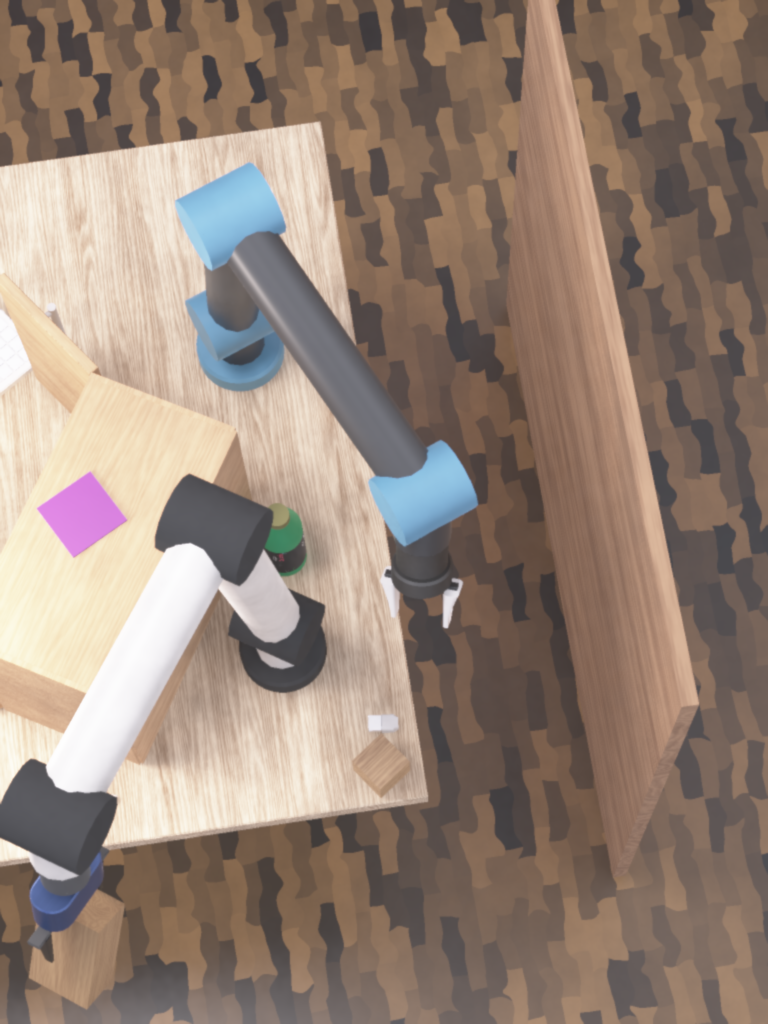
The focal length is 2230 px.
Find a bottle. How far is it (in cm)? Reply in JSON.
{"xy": [286, 541], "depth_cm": 275.0}
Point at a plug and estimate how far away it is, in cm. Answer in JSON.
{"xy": [383, 723], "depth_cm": 277.2}
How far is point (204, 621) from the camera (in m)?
2.812
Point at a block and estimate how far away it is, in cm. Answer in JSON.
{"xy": [83, 952], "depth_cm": 233.3}
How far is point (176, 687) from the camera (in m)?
2.798
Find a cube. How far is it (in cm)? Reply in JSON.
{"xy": [381, 765], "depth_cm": 271.9}
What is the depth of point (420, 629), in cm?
356.7
